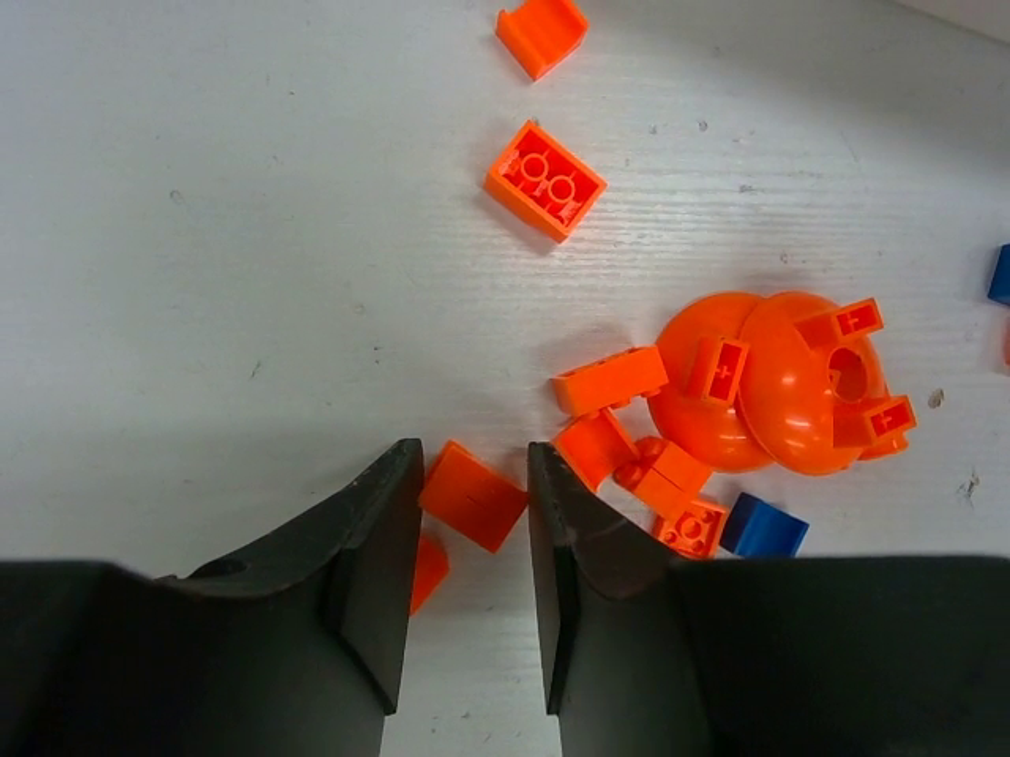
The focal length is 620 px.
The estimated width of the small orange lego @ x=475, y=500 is 1.6 cm.
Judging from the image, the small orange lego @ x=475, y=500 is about 2.3 cm long.
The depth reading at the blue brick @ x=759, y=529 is 15.7 cm.
